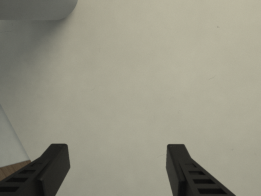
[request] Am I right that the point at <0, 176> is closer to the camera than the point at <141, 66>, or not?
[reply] no
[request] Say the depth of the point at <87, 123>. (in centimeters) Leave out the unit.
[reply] 20.5
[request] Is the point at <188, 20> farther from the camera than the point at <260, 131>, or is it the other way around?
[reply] point at <260, 131>
